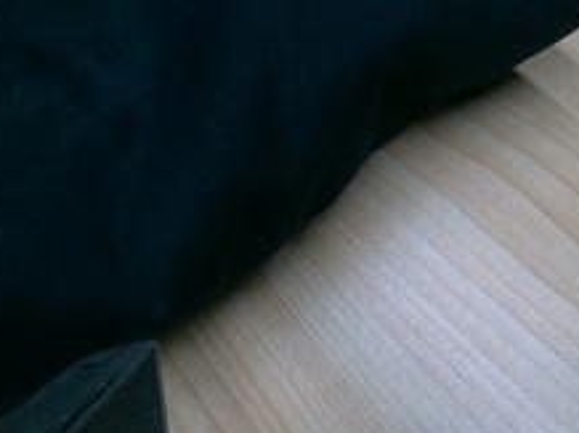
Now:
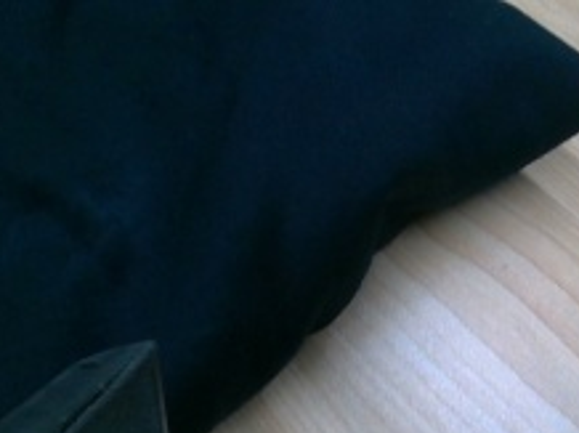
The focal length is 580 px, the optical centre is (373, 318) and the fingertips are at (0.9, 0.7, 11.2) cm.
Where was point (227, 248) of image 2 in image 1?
[225, 110]
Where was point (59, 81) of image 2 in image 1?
out of view
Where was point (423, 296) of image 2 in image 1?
[424, 188]
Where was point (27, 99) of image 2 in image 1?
out of view
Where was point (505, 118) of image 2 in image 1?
[503, 1]
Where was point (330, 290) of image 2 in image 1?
[327, 164]
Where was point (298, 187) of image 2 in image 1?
[294, 53]
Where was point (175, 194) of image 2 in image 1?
[175, 63]
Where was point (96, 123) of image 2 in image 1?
out of view
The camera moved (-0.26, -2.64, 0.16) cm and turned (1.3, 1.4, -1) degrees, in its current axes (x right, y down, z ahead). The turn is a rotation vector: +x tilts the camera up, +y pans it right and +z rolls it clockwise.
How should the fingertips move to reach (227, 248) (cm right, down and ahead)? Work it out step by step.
Same point in image 1: (225, 110)
Lens distortion: small
Without the rotation = (225, 110) rotated by (-1.3, -1.4, 1) degrees = (215, 121)
Parallax in y = 121 − 248 = -127 px
Pixels from centre = 121 − 318 = -197 px
Depth = (focal length × move down − pixels from centre × move ahead) ÷ parallax = (580 × (-2.64) − (-197) × 0.16) ÷ (-127) = (-1531.2 − (-31.52)) ÷ (-127) = -1499.68 ÷ (-127) = 11.8 cm
Right of the camera = (x − centre x) × depth ÷ focal length = (227 − 373) × 11.8 ÷ 580 = -3.0 cm
Down from the camera = (y − centre y) × depth ÷ focal length = (248 − 318) × 11.8 ÷ 580 = -1.4 cm
Offset = (right, down, depth) − fingertips = (-3.0, -1.4, 11.8) − (0.9, 0.7, 11.2) = (-3.9, -2.1, 0.6) cm
Would closing now pinch that exact spot? maybe
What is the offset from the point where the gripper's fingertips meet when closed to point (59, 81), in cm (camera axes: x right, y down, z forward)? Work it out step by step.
Same point in image 1: out of view, so can't triangulate
Depth ≈ 12.4 cm
Right of the camera = (x − centre x) × depth ÷ focal length = (59 − 373) × 12.4 ÷ 580 = -6.7 cm
Down from the camera = (y − centre y) × depth ÷ focal length = (81 − 318) × 12.4 ÷ 580 = -5.1 cm
Offset = (right, down, depth) − fingertips = (-6.7, -5.1, 12.4) − (0.9, 0.7, 11.2) = (-7.6, -5.8, 1.2) cm
Would closing now pinch that exact spot? no
